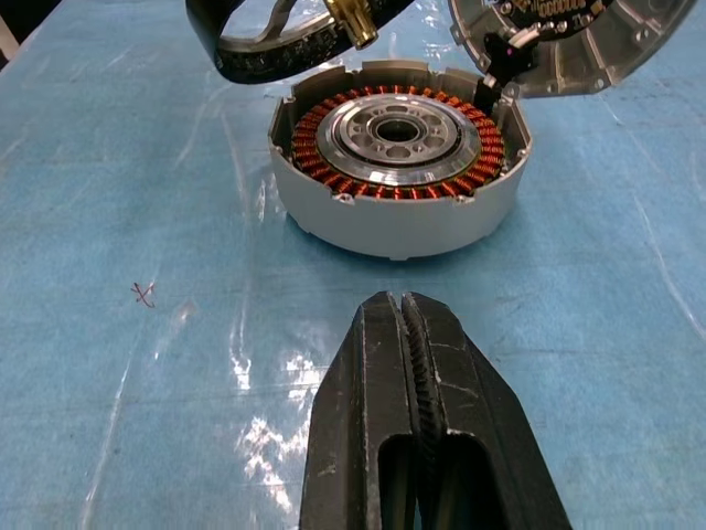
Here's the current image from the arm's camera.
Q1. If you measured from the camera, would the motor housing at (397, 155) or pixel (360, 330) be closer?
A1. pixel (360, 330)

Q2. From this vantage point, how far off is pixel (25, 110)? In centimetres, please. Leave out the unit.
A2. 21.4

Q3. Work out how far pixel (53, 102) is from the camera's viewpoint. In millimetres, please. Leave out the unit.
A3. 219

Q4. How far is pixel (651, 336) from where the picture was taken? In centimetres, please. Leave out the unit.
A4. 13.1

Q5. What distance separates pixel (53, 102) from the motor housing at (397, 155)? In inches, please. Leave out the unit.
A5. 7.3

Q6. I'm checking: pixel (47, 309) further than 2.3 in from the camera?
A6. Yes.

